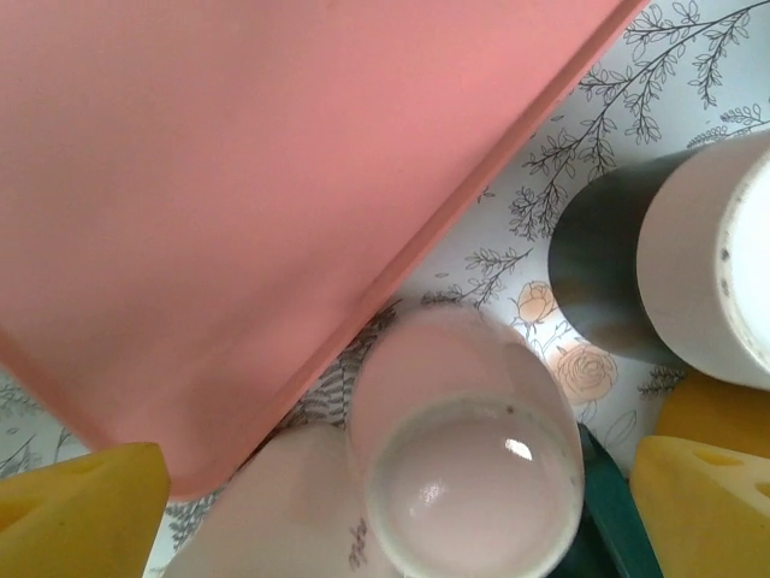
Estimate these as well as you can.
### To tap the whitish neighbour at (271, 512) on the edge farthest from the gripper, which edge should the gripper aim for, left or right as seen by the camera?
left

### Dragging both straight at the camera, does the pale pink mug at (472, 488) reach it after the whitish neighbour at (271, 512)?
no

